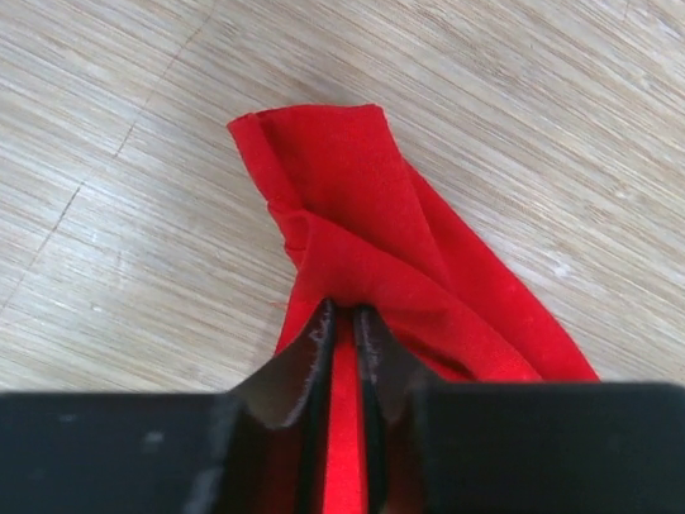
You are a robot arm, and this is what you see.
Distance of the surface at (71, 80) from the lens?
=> 14.6 cm
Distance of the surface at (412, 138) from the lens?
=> 15.8 cm
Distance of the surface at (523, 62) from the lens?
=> 15.5 cm
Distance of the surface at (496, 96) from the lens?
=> 15.7 cm
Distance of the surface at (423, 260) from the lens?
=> 15.9 cm
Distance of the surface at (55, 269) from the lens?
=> 15.8 cm
